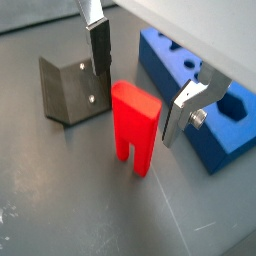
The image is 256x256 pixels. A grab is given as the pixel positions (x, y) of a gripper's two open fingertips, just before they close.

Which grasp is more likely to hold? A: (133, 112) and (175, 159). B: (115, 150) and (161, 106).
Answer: B

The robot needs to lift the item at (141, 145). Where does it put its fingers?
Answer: [[98, 108], [168, 152]]

